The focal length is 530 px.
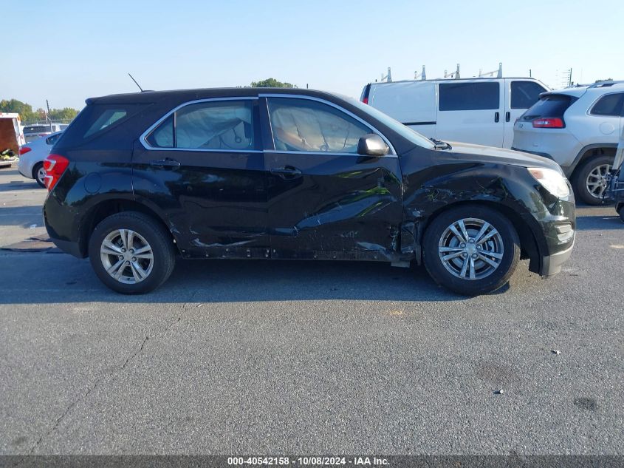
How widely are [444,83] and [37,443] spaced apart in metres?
9.99

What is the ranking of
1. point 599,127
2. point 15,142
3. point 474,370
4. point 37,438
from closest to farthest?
1. point 37,438
2. point 474,370
3. point 599,127
4. point 15,142

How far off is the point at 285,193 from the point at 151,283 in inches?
60.8

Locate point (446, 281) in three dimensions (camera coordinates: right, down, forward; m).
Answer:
(1.19, 0.42, 4.73)

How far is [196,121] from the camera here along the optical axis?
498 cm

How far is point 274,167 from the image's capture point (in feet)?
15.6

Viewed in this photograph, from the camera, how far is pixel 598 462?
2.58 m

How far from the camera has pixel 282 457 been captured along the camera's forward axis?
2.72m

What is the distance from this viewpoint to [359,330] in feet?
13.6

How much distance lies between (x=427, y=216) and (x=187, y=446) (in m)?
2.83

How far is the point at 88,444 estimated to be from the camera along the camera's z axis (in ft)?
9.36

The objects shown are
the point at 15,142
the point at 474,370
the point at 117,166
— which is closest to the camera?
the point at 474,370

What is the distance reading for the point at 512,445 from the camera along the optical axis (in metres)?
2.74

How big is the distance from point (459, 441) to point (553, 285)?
9.02 feet

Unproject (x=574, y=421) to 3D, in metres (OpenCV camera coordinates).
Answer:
(1.43, 1.02, 2.91)

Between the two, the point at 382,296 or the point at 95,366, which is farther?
the point at 382,296

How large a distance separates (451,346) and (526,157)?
7.05ft

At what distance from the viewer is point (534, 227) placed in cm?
458

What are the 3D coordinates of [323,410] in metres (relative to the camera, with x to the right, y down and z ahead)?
(0.07, 1.02, 3.09)

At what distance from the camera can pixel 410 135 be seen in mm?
5004

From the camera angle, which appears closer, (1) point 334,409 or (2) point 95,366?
(1) point 334,409

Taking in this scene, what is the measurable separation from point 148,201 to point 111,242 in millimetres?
551

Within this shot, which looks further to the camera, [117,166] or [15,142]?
[15,142]
